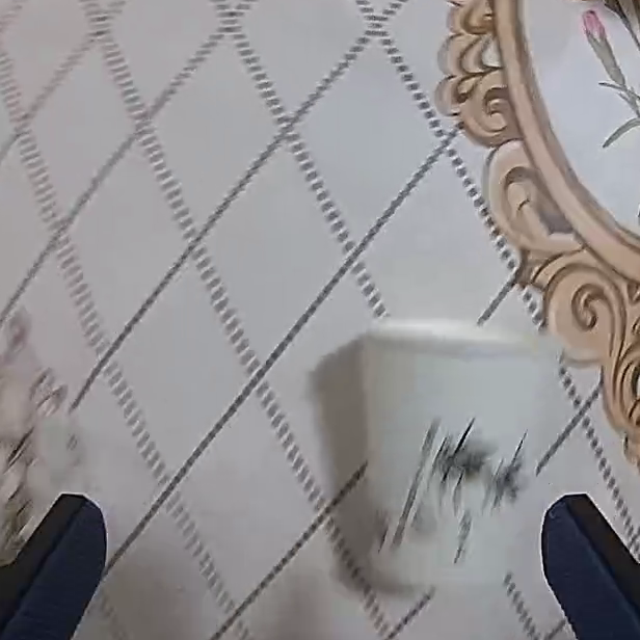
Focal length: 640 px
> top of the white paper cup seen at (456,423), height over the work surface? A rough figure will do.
about 0.07 metres
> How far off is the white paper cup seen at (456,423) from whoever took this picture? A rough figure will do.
about 0.19 metres
